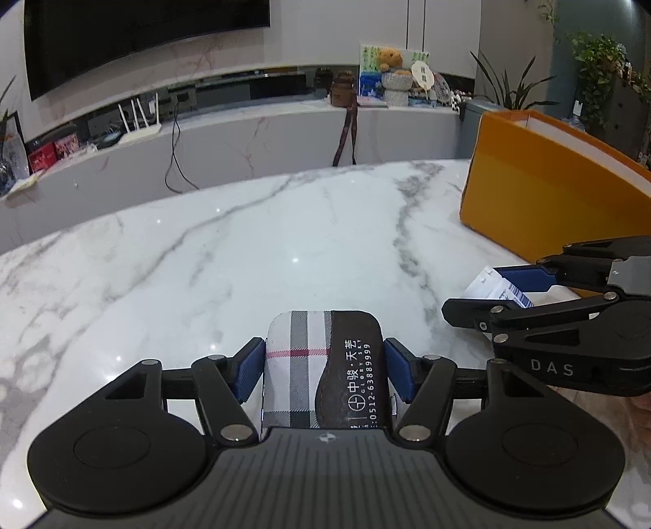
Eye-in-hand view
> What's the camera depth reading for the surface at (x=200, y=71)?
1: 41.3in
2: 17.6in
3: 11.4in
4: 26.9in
1
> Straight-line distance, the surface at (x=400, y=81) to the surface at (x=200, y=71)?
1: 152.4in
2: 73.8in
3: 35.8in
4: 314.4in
3
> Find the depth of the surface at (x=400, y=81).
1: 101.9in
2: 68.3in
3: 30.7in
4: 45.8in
4
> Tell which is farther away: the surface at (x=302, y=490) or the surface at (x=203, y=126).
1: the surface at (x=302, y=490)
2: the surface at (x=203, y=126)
2
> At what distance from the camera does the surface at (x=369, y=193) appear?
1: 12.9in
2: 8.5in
1
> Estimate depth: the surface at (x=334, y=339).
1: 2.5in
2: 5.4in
2
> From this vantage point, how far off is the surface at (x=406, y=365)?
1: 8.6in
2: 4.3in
2
